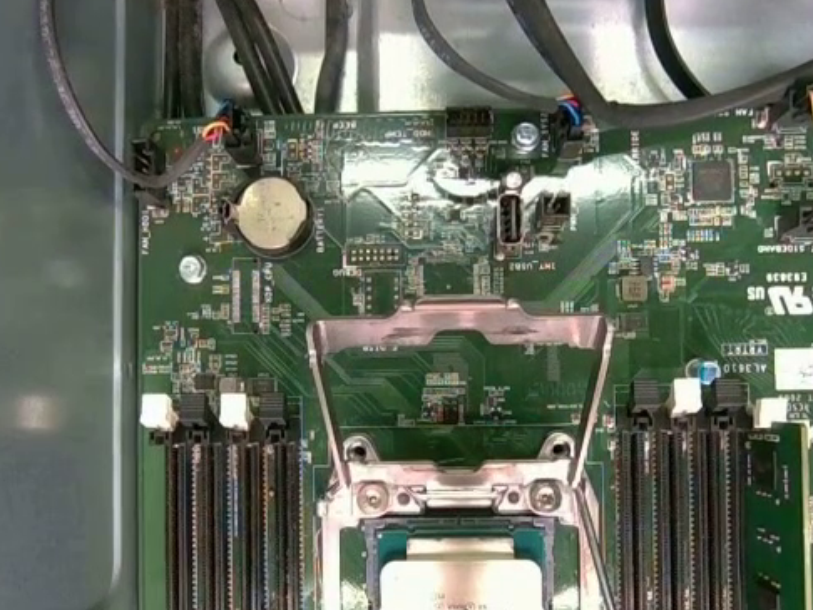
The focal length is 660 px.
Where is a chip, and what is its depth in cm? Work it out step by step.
Pixel: (710, 174)
Edge pixels: (691, 181), (733, 181)
Span in the image = 733 - 691 = 42 px
True span ~ 1.2 cm
Depth = focal length * true span / span in the image = 660 * 1.2 / 42 = 18.9 cm
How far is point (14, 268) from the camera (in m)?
0.14
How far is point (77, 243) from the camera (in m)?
0.16
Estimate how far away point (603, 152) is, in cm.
18.5
